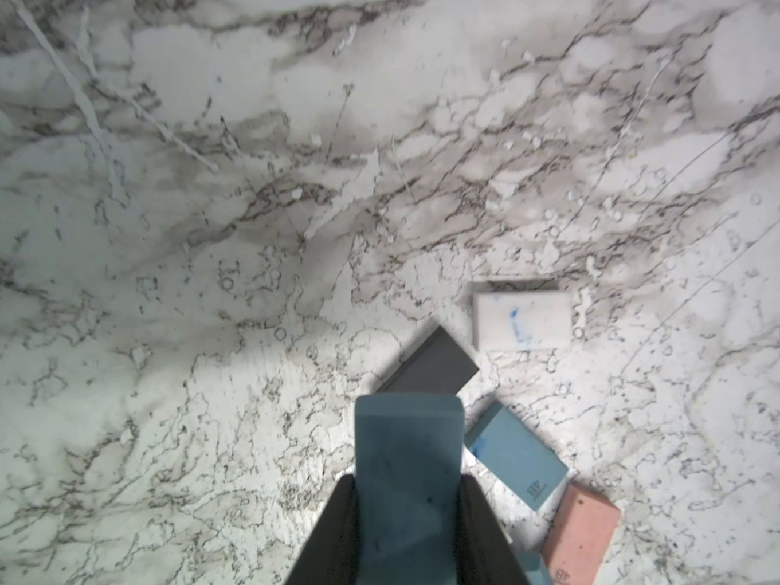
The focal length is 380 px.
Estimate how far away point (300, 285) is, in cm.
16.6
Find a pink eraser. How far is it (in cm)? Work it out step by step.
Location: (588, 518)
Edge pixels: (549, 532), (604, 554)
Apparent size = √((604 - 549)² + (554 - 532)²) = 59 px
Real size ≈ 2.7 cm
Distance from the camera = focal length × real size / apparent size = 380 × 2.7 / 59 = 17.4 cm
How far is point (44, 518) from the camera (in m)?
0.160
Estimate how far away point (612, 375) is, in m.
0.185
